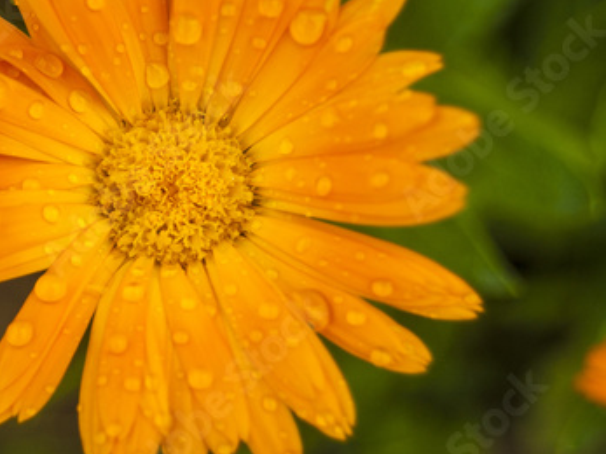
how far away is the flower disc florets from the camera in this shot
Estimated at 13.2 centimeters.

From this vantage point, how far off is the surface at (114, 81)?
Its depth is about 12.9 centimeters.

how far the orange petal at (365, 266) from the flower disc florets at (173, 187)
2.4 centimeters or so.

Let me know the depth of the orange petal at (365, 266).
Depth: 11.8 centimeters.

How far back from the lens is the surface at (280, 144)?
That's 12.9 centimeters.

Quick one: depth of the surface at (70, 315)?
Maybe 12.4 centimeters.

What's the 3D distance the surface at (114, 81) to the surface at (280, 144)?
1.8 centimeters

